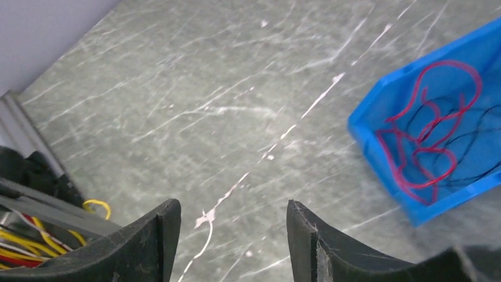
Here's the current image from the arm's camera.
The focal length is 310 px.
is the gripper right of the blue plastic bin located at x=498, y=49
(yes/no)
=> No
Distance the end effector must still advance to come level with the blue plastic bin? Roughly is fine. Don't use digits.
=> Twenty-seven centimetres
